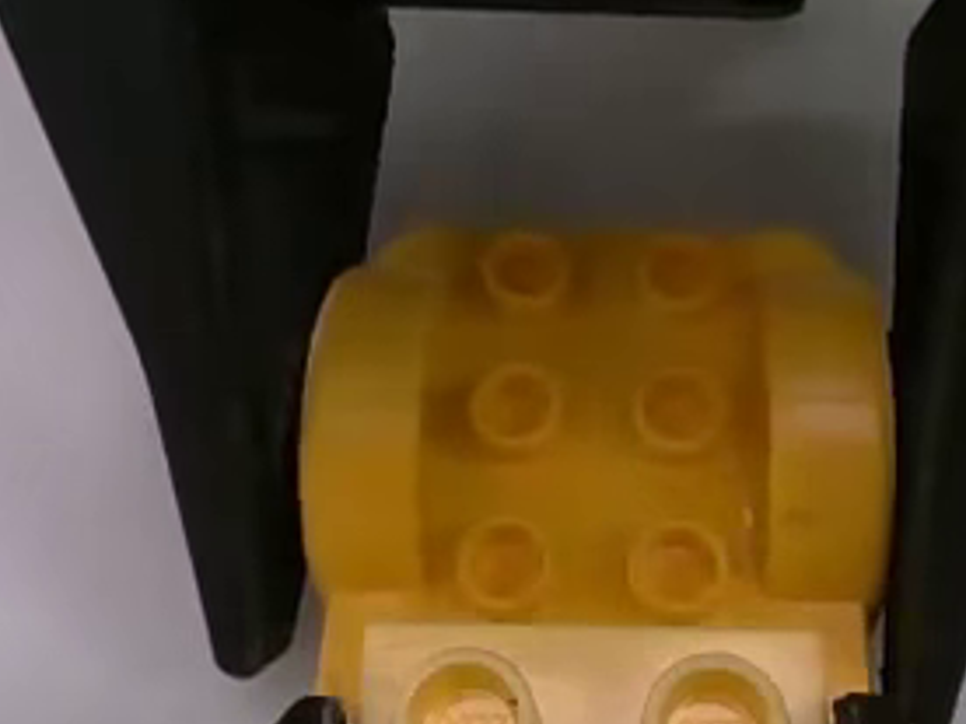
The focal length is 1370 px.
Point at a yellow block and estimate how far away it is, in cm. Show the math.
Pixel: (558, 424)
Endpoints: (301, 471), (889, 454)
Size in pixels = sqrt((889 - 301)^2 + (471 - 454)^2) = 588 px
Real size: about 5.4 cm
Depth = focal length * real size / size in pixels = 1370 * 5.4 / 588 = 12.6 cm
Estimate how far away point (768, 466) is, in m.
0.12
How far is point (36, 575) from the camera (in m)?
0.15
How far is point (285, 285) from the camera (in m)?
0.14
